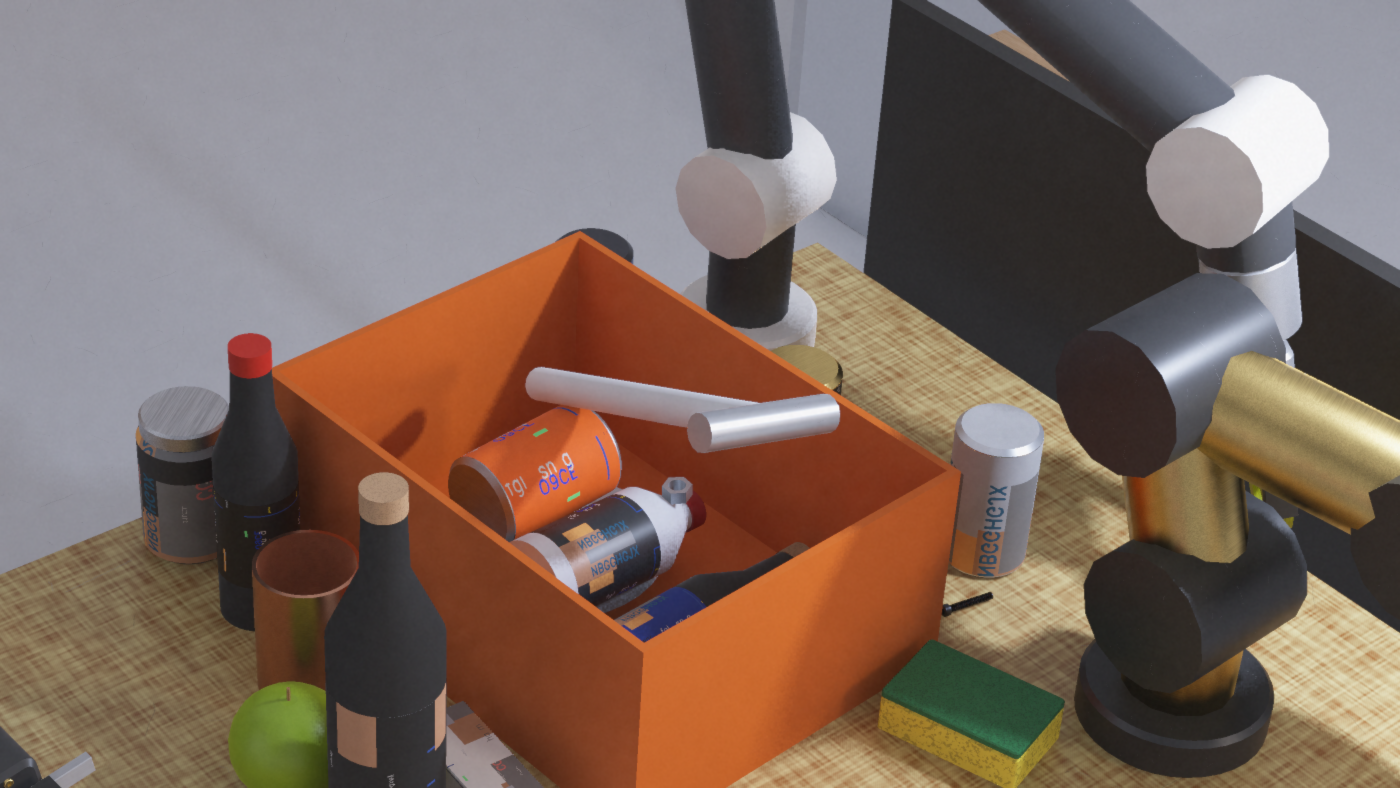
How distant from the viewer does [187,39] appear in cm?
404.7

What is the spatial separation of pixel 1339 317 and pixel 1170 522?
341 millimetres

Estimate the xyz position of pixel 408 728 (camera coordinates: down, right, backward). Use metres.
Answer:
(0.209, -0.182, -1.740)

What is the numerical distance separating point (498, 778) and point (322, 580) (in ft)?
0.71

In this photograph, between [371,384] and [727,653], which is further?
[371,384]

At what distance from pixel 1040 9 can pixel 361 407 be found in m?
0.58

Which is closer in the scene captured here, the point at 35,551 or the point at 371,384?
the point at 371,384

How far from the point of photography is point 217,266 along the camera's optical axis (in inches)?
140.33

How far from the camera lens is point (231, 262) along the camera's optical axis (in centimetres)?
357.4

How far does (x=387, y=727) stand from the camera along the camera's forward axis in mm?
1734

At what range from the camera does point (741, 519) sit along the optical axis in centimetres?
213.8

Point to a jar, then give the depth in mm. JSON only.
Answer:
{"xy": [179, 472], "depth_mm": 2018}

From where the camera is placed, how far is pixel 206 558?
2.07 meters

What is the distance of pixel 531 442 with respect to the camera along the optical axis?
6.569ft

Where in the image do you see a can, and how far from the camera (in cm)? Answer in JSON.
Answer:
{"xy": [537, 472], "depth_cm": 199.0}

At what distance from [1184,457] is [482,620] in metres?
0.48

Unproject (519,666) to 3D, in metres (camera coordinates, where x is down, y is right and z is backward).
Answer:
(0.184, -0.122, -1.882)

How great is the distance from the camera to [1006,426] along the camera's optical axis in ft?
6.78
